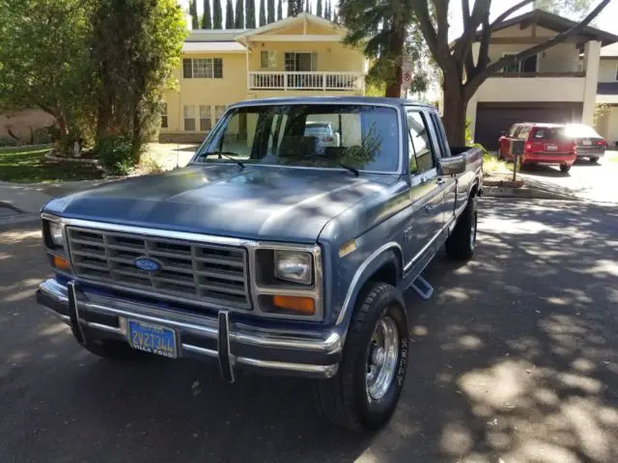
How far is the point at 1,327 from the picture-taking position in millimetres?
4676

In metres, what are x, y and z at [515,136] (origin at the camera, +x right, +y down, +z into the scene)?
(7.47, -3.44, 19.86)

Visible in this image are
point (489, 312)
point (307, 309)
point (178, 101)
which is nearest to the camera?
point (307, 309)

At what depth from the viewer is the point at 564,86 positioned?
84.6 ft

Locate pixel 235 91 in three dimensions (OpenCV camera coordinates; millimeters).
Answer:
(-3934, -7482, 29203)

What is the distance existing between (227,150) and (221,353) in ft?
7.40

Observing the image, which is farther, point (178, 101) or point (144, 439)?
point (178, 101)

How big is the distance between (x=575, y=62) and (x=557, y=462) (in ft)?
94.8

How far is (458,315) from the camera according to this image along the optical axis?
5.09 metres

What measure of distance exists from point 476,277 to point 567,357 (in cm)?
208

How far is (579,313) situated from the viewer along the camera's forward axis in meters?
5.15

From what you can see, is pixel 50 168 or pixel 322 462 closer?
pixel 322 462

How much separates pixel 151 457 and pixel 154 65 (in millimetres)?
13211

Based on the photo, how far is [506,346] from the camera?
14.5ft

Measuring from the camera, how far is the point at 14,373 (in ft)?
12.7

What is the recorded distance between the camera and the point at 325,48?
89.6ft

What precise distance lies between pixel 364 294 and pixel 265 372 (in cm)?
75

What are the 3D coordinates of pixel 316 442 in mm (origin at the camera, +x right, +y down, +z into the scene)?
(41, 1199, 3117)

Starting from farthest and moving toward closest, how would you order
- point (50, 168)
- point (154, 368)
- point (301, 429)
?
point (50, 168) → point (154, 368) → point (301, 429)

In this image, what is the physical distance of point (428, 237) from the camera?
4551 mm

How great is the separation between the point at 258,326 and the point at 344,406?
662 millimetres

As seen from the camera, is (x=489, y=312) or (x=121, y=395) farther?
(x=489, y=312)

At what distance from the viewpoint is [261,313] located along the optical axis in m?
2.76
